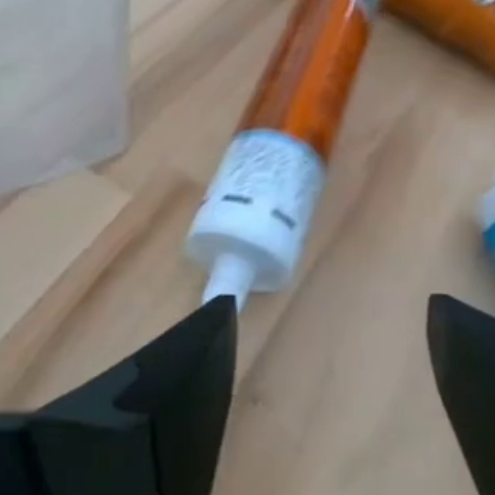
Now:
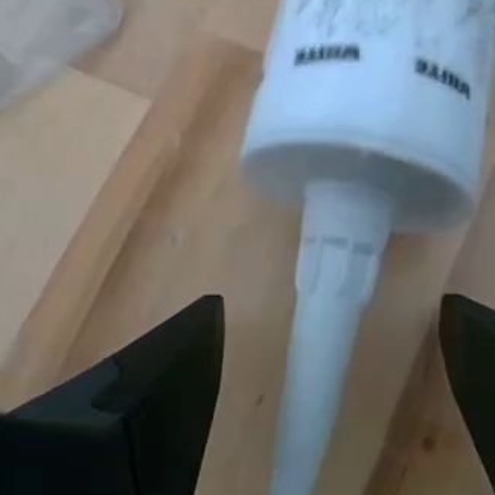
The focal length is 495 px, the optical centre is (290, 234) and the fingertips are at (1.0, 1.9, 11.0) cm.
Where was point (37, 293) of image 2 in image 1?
[40, 292]
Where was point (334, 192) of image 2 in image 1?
[232, 259]
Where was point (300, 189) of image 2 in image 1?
[214, 256]
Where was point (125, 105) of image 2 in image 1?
[116, 195]
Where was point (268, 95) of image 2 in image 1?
[207, 209]
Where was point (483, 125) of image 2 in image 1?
[299, 242]
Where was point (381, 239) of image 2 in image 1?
[247, 289]
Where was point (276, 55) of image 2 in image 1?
[215, 193]
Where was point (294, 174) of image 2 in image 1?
[213, 248]
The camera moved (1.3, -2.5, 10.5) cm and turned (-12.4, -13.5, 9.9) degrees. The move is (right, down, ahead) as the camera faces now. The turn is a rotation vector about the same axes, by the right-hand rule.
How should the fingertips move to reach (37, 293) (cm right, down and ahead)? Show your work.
In image 1: (40, 292)
Lens distortion: small
Corrected for the turn = (40, 292) rotated by (12.4, 13.5, -9.9) degrees = (178, 213)
Parallax in x = 178 − 37 = 141 px
Pixels from centre = 178 − 290 = -112 px
Depth = (focal length × move right − pixels from centre × move ahead) ÷ parallax = (495 × 1.3 − (-112) × 10.5) ÷ 141 = (643.5 − (-1176)) ÷ 141 = 1819.5 ÷ 141 = 12.9 cm
Right of the camera = (x − centre x) × depth ÷ focal length = (37 − 290) × 12.9 ÷ 495 = -6.6 cm
Down from the camera = (y − centre y) × depth ÷ focal length = (293 − 234) × 12.9 ÷ 495 = 1.5 cm
Offset = (right, down, depth) − fingertips = (-6.6, 1.5, 12.9) − (1.0, 1.9, 11.0) = (-7.6, -0.4, 1.9) cm
Is that point where the fingertips would close? no
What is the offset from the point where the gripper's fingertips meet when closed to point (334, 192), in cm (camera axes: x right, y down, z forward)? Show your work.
In image 1: (232, 259)
Lens distortion: small
Corrected for the turn = (232, 259) rotated by (12.4, 13.5, -9.9) degrees = (345, 151)
Parallax in y = 151 − 192 = -41 px
Pixels from centre = 151 − 234 = -83 px
Depth = (focal length × move down − pixels from centre × move ahead) ÷ parallax = (495 × (-2.5) − (-83) × 10.5) ÷ (-41) = (-1237.5 − (-871.5)) ÷ (-41) = -366 ÷ (-41) = 8.9 cm
Right of the camera = (x − centre x) × depth ÷ focal length = (334 − 290) × 8.9 ÷ 495 = 0.8 cm
Down from the camera = (y − centre y) × depth ÷ focal length = (192 − 234) × 8.9 ÷ 495 = -0.8 cm
Offset = (right, down, depth) − fingertips = (0.8, -0.8, 8.9) − (1.0, 1.9, 11.0) = (-0.2, -2.7, -2.1) cm
Is that point where the fingertips would close? no
